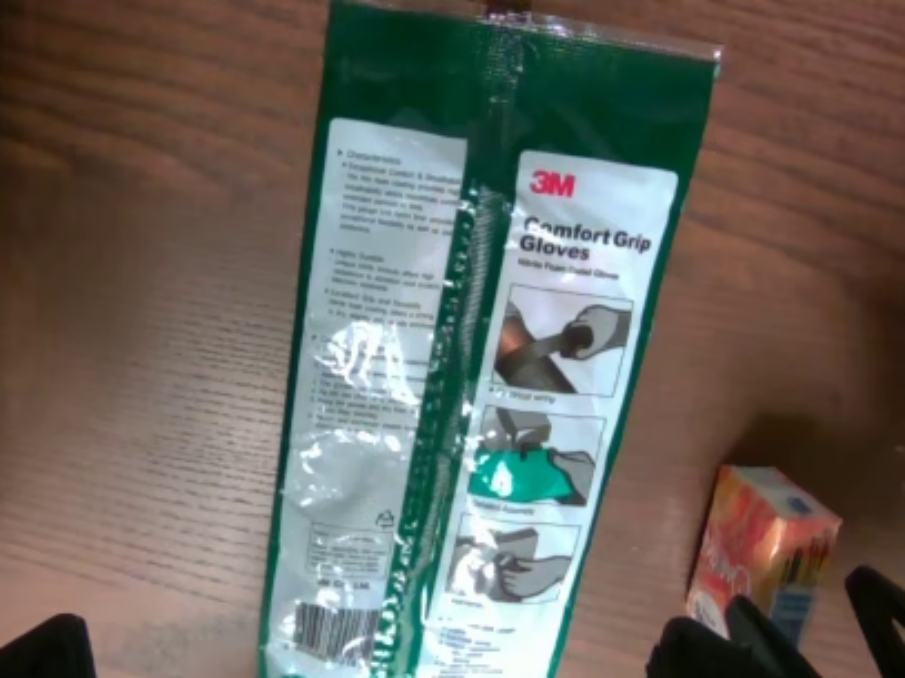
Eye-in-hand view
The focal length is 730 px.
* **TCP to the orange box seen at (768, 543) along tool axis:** 142 mm
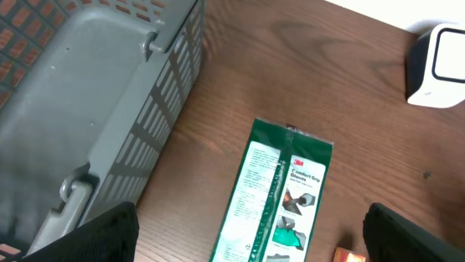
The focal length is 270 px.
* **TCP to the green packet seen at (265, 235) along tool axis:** 217 mm
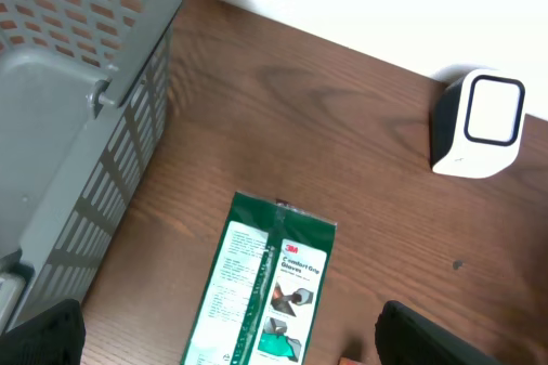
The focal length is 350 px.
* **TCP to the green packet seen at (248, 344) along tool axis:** 216 mm
